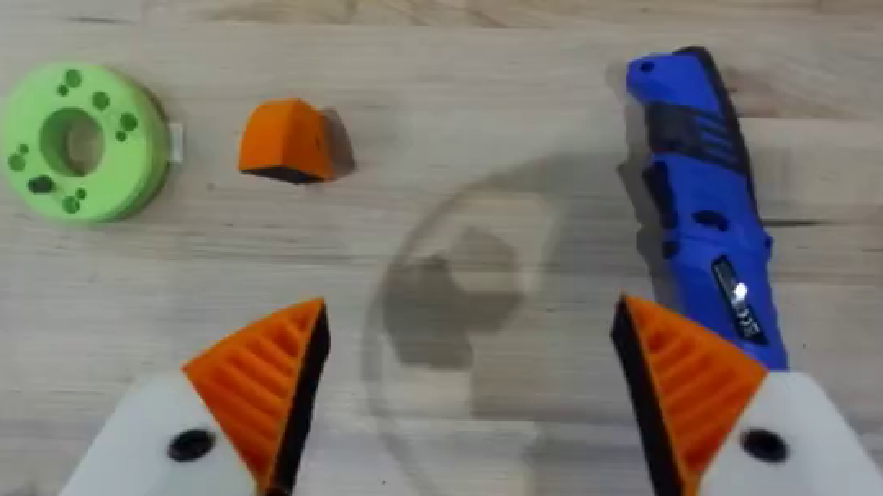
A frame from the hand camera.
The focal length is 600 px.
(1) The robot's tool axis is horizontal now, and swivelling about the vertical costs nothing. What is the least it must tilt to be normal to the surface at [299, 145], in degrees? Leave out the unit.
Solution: 2
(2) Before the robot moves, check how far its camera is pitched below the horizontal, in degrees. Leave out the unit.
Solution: 85
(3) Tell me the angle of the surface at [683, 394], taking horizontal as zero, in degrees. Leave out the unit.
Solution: 67
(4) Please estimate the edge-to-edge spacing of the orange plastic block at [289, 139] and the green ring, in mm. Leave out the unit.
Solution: 79
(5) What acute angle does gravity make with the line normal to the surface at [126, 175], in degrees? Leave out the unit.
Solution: 2
